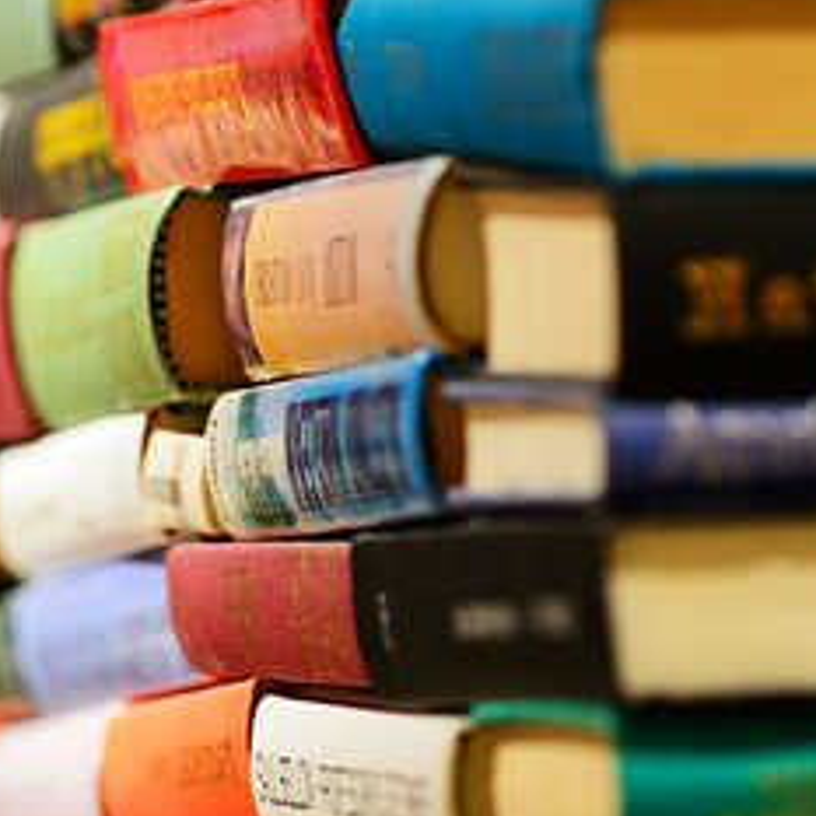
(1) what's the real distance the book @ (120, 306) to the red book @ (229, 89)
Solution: 6.4 cm
